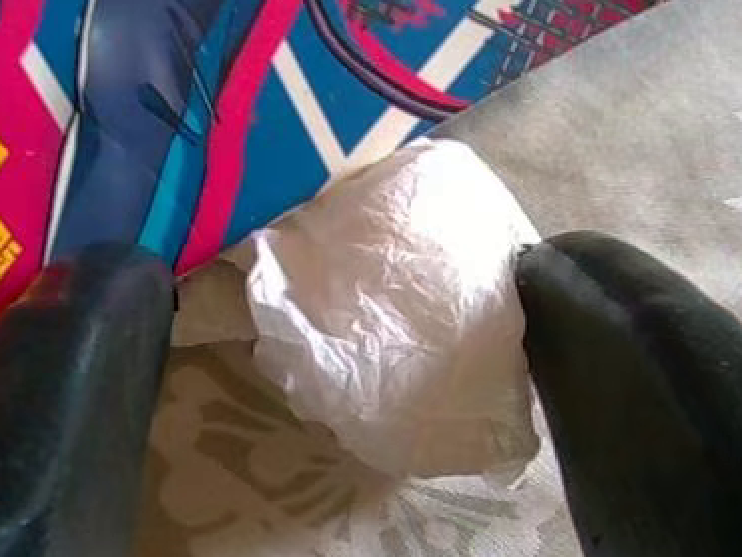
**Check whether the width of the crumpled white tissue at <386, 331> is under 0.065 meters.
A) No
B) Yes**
B

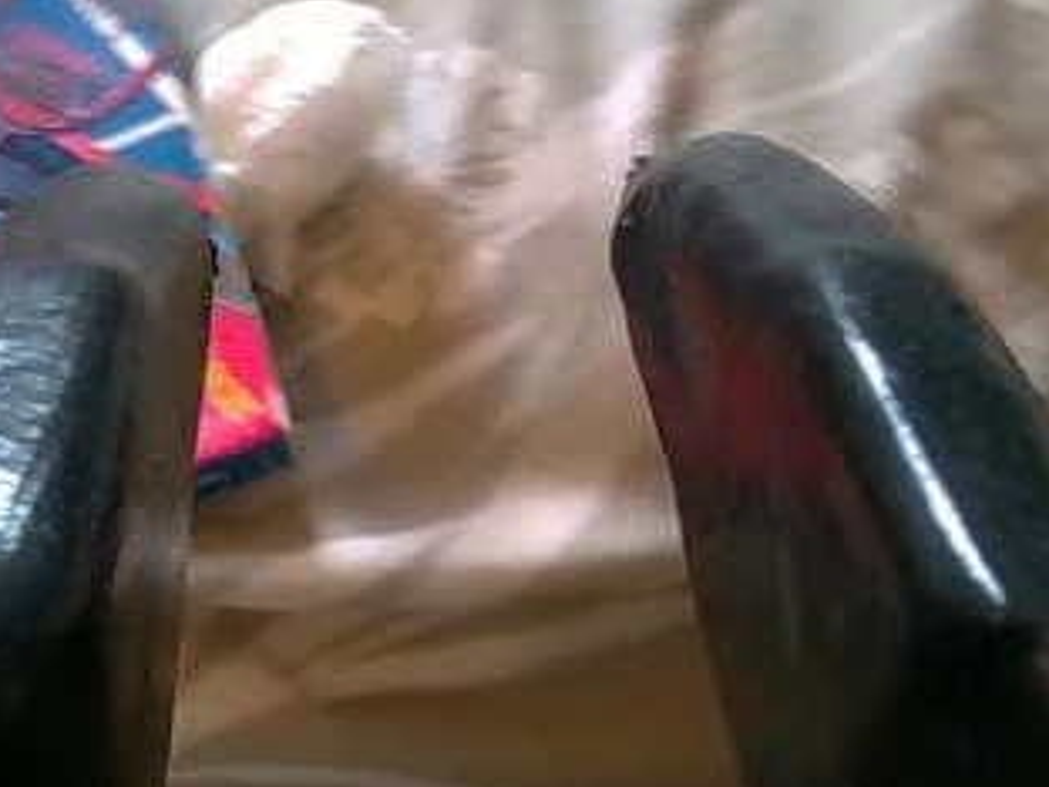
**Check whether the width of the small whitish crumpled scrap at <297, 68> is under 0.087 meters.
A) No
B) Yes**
B

